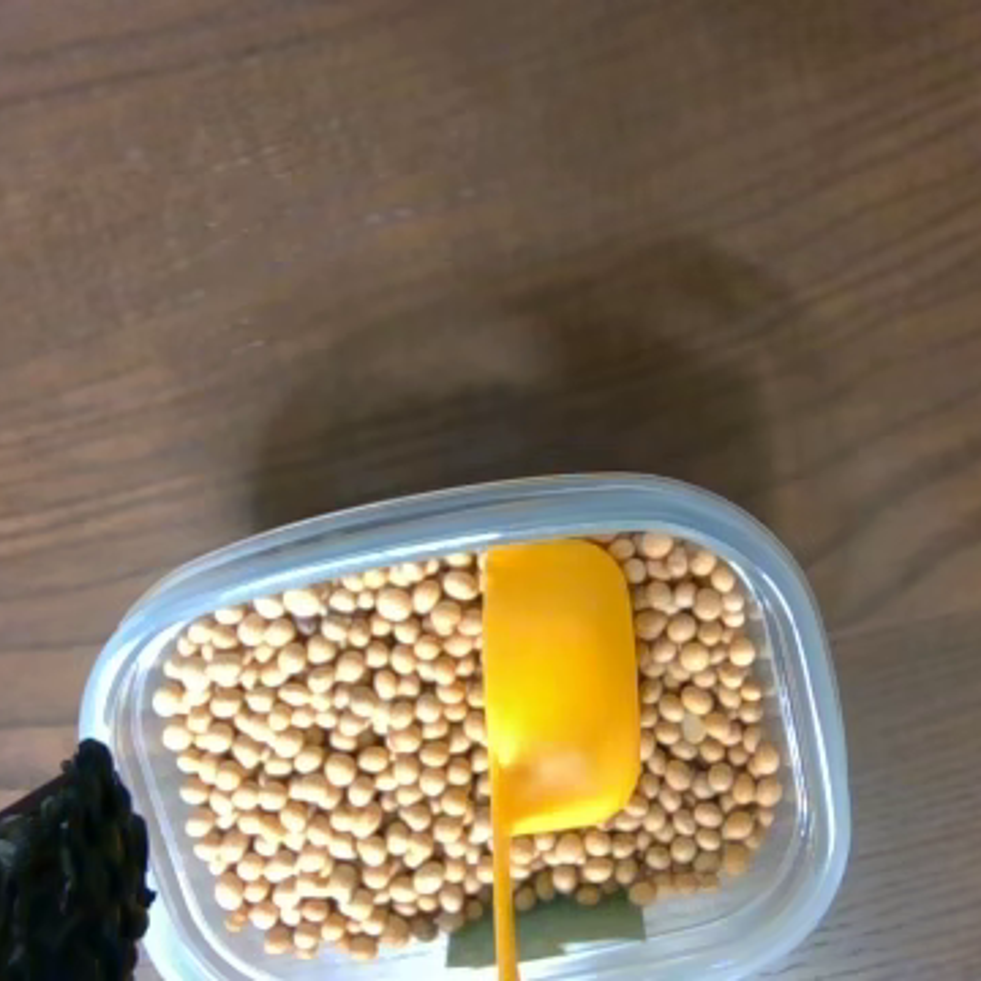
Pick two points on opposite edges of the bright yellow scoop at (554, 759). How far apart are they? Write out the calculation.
Real size ≈ 3.2 cm
Edges: (492, 762), (640, 755)
Apparent size = √((640 - 492)² + (762 - 755)²) = 148 px
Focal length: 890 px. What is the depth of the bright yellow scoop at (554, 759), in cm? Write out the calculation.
Depth = focal length × real size / apparent size = 890 × 3.2 / 148 = 19.2 cm
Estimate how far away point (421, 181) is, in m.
0.236
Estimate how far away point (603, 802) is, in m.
0.191
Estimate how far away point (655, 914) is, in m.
0.210
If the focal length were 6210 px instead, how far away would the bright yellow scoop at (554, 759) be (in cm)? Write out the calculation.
Depth = focal length × real size / apparent size = 6210 × 3.2 / 148 = 134.3 cm
